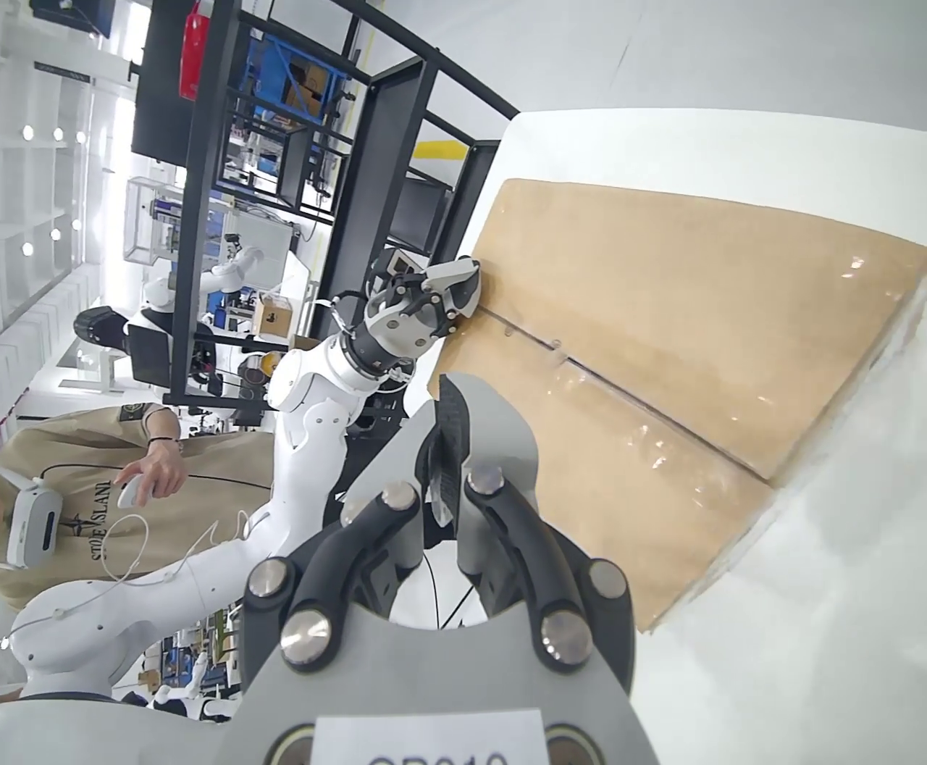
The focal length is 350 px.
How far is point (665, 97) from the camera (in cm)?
100.5
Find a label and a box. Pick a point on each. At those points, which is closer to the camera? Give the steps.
Label: at (481, 737), depth ≈ 4.5 cm
Box: at (275, 311), depth ≈ 164.3 cm
Depths: 4.5 < 164.3
Closer to the camera: label
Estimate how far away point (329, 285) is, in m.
0.97
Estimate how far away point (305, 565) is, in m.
0.07
